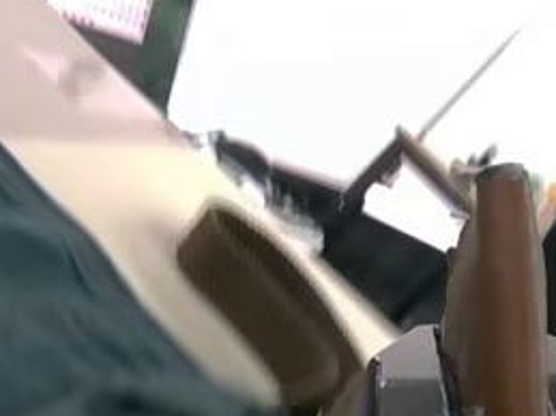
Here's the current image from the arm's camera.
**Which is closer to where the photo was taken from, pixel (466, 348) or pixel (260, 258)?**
Pixel (466, 348).

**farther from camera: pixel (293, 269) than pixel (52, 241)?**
Yes.

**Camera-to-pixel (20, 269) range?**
Approx. 32.1 cm.

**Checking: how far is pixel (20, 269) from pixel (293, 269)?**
Approx. 16.4 cm.

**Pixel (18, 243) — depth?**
Approx. 33.1 cm.

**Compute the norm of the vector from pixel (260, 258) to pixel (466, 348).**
Approx. 39.2 cm.

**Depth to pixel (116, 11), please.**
Approx. 104.5 cm.

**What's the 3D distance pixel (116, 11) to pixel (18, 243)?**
Approx. 75.8 cm.

